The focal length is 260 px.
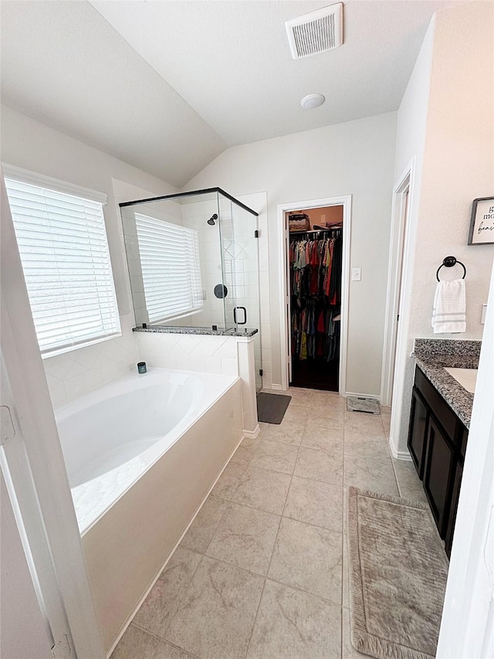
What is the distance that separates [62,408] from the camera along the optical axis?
1861mm

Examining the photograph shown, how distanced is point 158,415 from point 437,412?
1942mm

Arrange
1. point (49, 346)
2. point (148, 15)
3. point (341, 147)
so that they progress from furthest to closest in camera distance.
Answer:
point (341, 147) > point (49, 346) > point (148, 15)

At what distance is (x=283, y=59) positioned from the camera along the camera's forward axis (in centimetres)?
165

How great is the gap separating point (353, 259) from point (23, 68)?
262 centimetres

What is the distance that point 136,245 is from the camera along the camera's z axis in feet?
8.20

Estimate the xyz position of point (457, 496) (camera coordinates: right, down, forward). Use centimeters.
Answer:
(91, 72, 114)

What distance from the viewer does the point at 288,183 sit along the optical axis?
2676mm

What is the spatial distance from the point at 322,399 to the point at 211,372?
4.48 ft

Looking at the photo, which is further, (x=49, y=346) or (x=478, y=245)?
(x=49, y=346)

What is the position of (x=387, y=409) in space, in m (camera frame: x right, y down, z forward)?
(1.41, 0.81, 2.64)

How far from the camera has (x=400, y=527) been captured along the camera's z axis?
57.0 inches

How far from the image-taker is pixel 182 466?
1460mm

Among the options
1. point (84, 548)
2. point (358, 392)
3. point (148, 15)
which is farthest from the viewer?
point (358, 392)

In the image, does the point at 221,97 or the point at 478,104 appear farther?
the point at 221,97

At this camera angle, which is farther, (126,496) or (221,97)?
(221,97)

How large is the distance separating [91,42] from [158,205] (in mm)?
1127

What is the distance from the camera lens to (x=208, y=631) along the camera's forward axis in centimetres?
106

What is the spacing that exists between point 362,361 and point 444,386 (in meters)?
1.53

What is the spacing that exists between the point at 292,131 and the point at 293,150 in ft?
0.49

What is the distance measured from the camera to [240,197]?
285cm

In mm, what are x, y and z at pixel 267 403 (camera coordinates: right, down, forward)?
(223, 809, 2863)

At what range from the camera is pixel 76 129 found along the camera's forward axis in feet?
5.99
